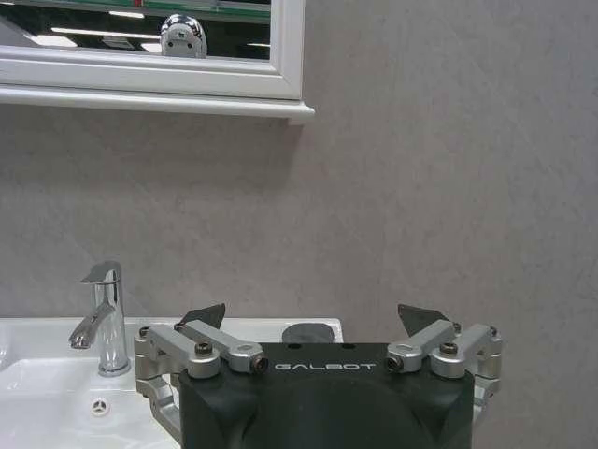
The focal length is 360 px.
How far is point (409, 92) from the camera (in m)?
0.645
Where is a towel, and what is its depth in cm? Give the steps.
Location: (308, 331)
Edge pixels: (282, 333), (334, 333)
Span in the image = 334 - 282 = 52 px
Real span: about 9.0 cm
Distance = focal length * real span / span in the image = 360 * 9.0 / 52 = 62.3 cm
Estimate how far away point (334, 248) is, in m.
0.683
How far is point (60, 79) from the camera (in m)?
0.488
